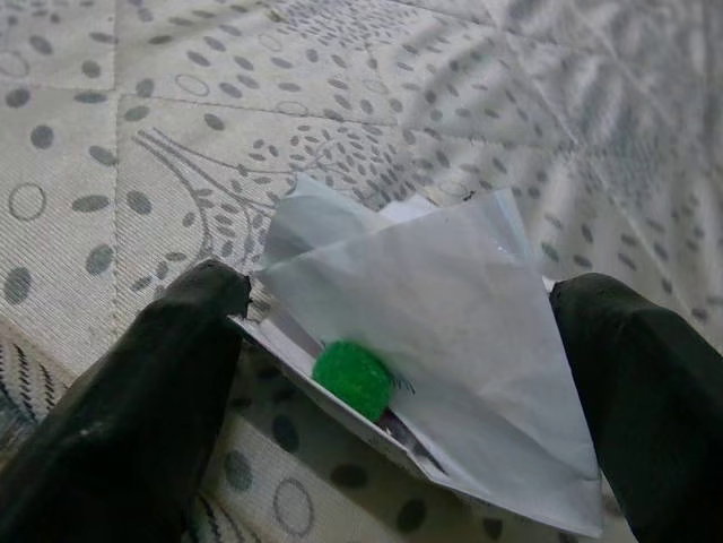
Question: Could you estimate how far the crumpled white paper wrapper at [441, 338] is from the camera (millimetres)?
Answer: approx. 81mm

Question: Camera-to-pixel [441, 97] range (millimetres)?
Answer: approx. 177mm

Question: Find the depth of pixel [435, 519]. Give it in millimetres.
Answer: approx. 91mm

Question: Guess how far pixel [461, 526] is from the lens. Give it in millimetres.
Answer: approx. 91mm

Question: Estimate, in the real 3D scene, the distance from pixel [491, 451] to the crumpled white paper wrapper at [441, 338]. Give it in millimetres.
Answer: approx. 21mm

Question: What's the camera's distance to pixel [491, 451] (millimetres)?
Answer: approx. 80mm

